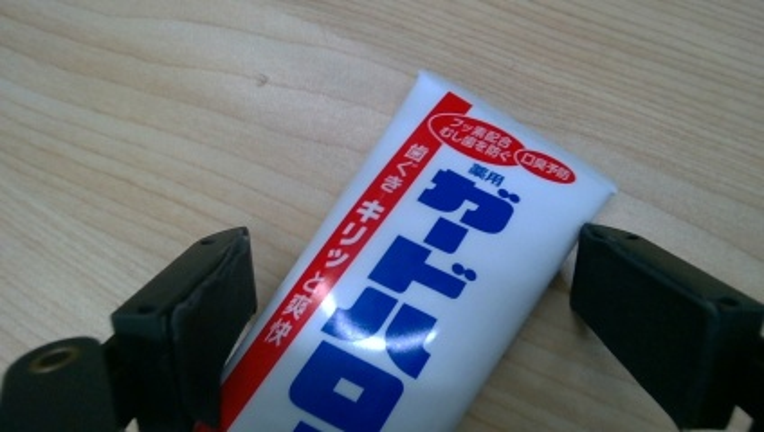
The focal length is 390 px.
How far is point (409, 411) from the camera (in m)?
0.072
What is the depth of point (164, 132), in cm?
11.7
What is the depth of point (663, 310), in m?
0.064
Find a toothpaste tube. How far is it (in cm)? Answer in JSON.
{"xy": [375, 344], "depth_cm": 7.5}
